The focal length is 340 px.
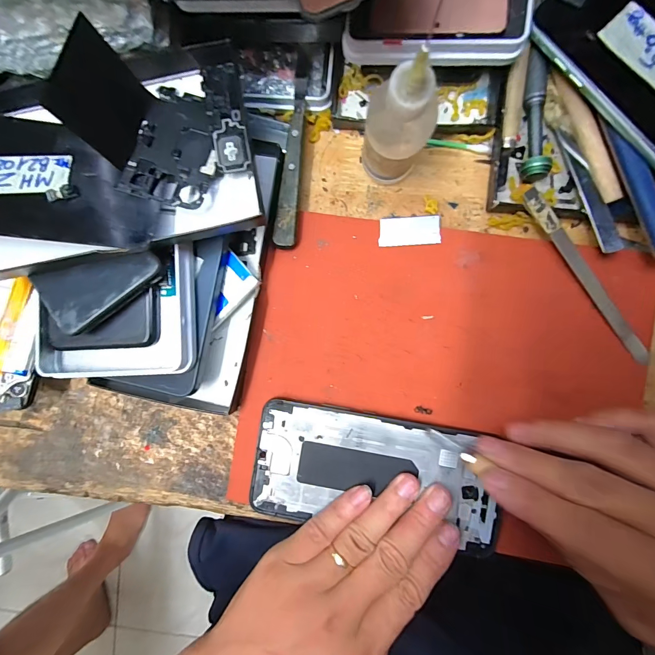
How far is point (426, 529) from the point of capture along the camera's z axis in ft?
0.674

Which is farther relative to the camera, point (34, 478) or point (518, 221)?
point (34, 478)

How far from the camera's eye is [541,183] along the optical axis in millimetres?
223

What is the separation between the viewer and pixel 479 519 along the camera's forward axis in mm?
218

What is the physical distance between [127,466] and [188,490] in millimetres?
48

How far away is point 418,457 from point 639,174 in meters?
0.209

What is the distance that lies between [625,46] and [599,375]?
187 mm

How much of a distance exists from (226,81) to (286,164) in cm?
5.4

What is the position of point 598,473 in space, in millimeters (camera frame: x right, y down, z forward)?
(132, 71, 166)

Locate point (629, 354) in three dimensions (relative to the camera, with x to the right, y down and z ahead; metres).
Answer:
(0.189, 0.017, 0.215)

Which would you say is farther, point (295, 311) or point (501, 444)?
point (295, 311)

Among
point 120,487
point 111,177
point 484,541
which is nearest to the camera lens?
point 111,177

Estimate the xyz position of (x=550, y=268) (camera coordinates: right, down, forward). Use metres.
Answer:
(0.141, -0.037, 0.216)

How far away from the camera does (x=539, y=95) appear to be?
0.209 meters

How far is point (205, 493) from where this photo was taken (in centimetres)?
24.3

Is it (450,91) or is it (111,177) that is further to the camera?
(450,91)

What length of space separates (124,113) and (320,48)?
0.129 metres

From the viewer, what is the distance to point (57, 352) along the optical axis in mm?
227

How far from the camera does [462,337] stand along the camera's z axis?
22.6 cm

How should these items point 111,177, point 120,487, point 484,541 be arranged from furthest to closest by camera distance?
1. point 120,487
2. point 484,541
3. point 111,177

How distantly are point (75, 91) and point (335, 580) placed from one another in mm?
288

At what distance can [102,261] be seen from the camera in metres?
0.201

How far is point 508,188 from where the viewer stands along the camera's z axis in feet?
0.736
